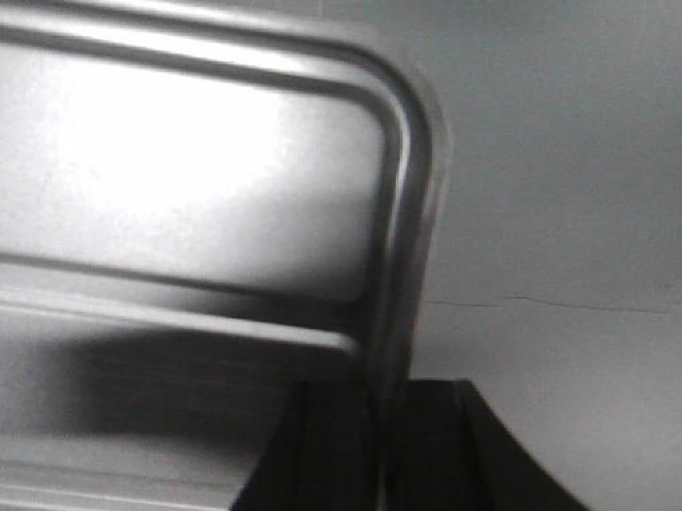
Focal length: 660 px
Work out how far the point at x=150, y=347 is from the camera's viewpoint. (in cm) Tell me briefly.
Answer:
12.9 centimetres or so.
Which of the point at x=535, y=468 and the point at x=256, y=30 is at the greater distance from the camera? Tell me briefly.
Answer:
I'd go with the point at x=256, y=30.
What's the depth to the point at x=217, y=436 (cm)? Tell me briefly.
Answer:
Approximately 13.6 centimetres.
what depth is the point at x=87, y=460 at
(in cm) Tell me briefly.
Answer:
Its depth is about 14.0 centimetres.
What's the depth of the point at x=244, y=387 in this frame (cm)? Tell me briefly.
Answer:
Close to 13.1 centimetres.
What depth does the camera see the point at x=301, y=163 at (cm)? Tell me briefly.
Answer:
That's 12.0 centimetres.
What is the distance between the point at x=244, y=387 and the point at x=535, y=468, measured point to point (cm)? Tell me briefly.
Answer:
About 6.4 centimetres, straight-line.
